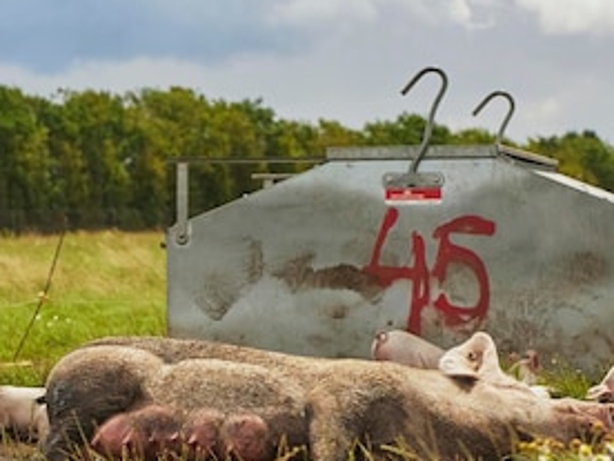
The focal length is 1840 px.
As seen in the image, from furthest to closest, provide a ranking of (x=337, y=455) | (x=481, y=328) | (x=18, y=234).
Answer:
(x=18, y=234) → (x=481, y=328) → (x=337, y=455)

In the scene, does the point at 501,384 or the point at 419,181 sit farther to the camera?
the point at 419,181

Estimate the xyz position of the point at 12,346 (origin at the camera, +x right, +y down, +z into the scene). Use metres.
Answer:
(-2.87, 1.13, 17.80)

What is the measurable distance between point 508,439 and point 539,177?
17.1 ft

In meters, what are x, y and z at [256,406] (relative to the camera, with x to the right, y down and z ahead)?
(-0.25, 0.88, 9.15)

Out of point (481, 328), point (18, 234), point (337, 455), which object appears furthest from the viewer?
point (18, 234)

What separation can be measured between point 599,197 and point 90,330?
6.54 meters

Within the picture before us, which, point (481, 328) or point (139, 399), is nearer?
point (139, 399)

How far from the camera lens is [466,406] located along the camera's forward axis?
375 inches

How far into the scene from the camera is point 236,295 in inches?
588

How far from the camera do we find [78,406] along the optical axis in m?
9.26

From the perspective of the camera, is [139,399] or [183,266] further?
[183,266]

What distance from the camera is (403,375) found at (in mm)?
9493

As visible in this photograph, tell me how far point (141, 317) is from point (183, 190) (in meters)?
4.76

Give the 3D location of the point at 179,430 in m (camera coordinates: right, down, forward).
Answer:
(-0.63, 0.99, 9.08)

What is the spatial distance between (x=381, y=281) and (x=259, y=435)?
221 inches

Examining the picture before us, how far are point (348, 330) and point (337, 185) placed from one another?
1169 millimetres

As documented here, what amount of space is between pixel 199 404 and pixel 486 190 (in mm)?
5785

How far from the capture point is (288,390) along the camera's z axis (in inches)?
363

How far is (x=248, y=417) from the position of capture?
9082mm

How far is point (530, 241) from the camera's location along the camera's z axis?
14.4m

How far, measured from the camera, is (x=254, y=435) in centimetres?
904

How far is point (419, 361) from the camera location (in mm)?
13555
